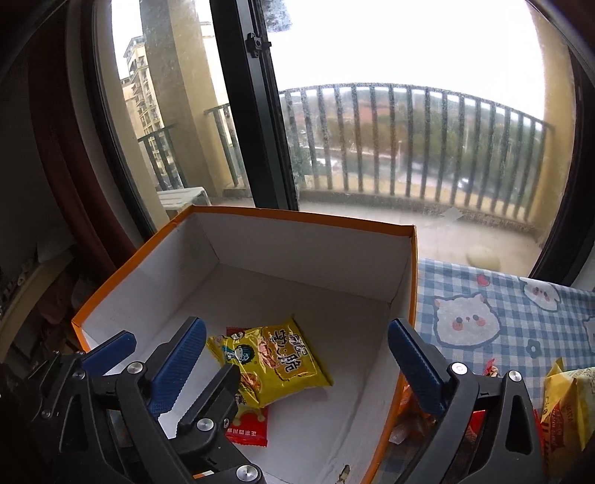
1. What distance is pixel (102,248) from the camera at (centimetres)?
Roughly 80.1 centimetres.
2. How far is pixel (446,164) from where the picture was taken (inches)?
Somewhere near 14.5 inches.
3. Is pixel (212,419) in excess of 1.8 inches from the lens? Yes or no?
yes
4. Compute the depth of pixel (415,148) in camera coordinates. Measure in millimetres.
Approximately 381 millimetres.
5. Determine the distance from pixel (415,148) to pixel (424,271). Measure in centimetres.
Roughly 26.2 centimetres.
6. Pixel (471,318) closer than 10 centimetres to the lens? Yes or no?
no
